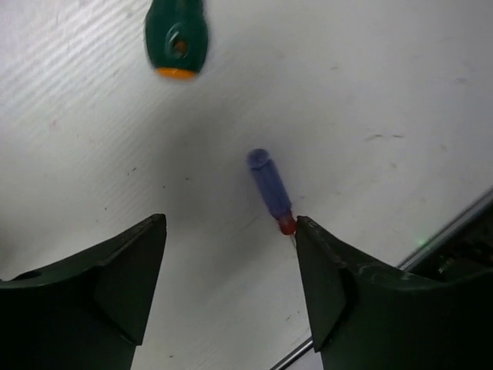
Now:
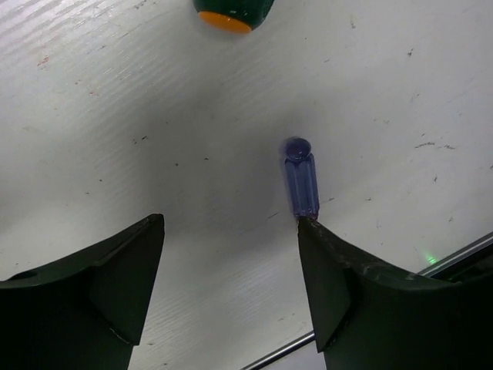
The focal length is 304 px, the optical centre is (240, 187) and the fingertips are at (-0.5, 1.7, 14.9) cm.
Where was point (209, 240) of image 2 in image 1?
[203, 248]
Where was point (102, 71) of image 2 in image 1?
[95, 124]
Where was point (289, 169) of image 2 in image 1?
[256, 175]
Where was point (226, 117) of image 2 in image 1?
[196, 143]
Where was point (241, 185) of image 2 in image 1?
[221, 196]
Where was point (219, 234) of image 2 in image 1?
[211, 242]
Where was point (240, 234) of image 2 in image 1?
[230, 239]
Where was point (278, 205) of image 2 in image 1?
[258, 209]
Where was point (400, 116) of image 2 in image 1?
[343, 118]
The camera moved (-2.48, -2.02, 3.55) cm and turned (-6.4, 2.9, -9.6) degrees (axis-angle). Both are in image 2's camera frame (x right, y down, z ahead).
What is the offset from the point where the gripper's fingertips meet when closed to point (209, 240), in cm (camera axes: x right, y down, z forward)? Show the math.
Match in image 1: (203, 248)
Lens distortion: small
Corrected for the turn = (203, 248) rotated by (6.4, -2.9, 9.6) degrees = (181, 206)
Shift in y = 206 - 240 = -34 px
Pixels from centre = 206 - 187 = 19 px
Depth = (focal length * move down - pixels from centre * move ahead) / shift = (304 * (-2.02) - 19 * 3.55) / (-34) = (-614.08 - 67.45) / (-34) = -681.53 / (-34) = 20.0 cm
Right of the camera = (x - centre x) * depth / focal length = (209 - 240) * 20.0 / 304 = -2.0 cm
Down from the camera = (y - centre y) * depth / focal length = (240 - 187) * 20.0 / 304 = 3.5 cm
From the fingertips = (right, down, depth) - fingertips = (-2.0, 3.5, 20.0) - (-0.5, 1.7, 14.9) = (-1.5, 1.8, 5.1) cm
Would the fingertips close on that exact spot? no
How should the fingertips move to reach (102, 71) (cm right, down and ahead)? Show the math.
Match in image 1: (95, 124)
Lens distortion: small
Corrected for the turn = (95, 124) rotated by (6.4, -2.9, 9.6) degrees = (87, 59)
Shift in x = 87 - 102 = -15 px
Pixels from centre = 87 - 240 = -153 px
Depth = (focal length * move right - pixels from centre * move ahead) / shift = (304 * (-2.48) - (-153) * 3.55) / (-15) = (-753.92 - (-543.15)) / (-15) = -210.77 / (-15) = 14.1 cm
Right of the camera ~ -6.5 cm
Down from the camera ~ -5.5 cm
From the fingertips = (right, down, depth) - fingertips = (-6.5, -5.5, 14.1) - (-0.5, 1.7, 14.9) = (-6.0, -7.2, -0.8) cm
Would the fingertips close on that exact spot? no
